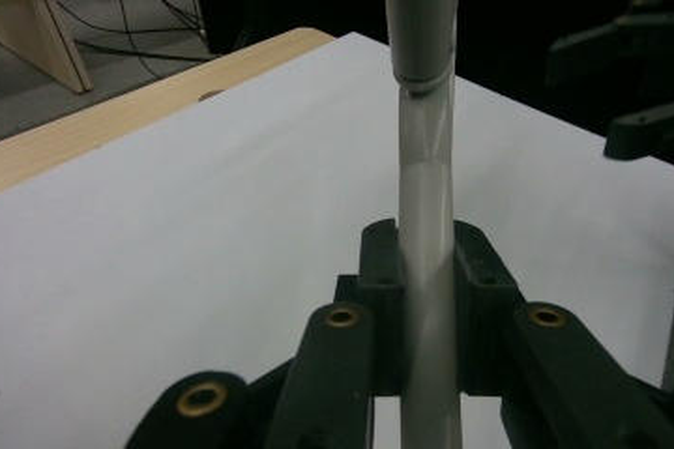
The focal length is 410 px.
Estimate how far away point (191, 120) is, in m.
0.417
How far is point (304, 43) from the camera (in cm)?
59.9
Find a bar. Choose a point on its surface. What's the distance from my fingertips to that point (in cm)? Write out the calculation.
Where the fingertips would meet: pixel (420, 251), depth ≈ 11.4 cm
Bar: pixel (425, 204), depth ≈ 10.3 cm
Ahead = object depth - fingertip depth = 10.3 - 11.4 = -1.1 cm
Right of the fingertips ≈ 0.1 cm
Down from the fingertips ≈ -1.2 cm
Straight-line distance = √(ahead² + right² + down²) = √((-1.1)² + 0.1² + (-1.2)²) = 1.6 cm
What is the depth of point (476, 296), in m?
0.078
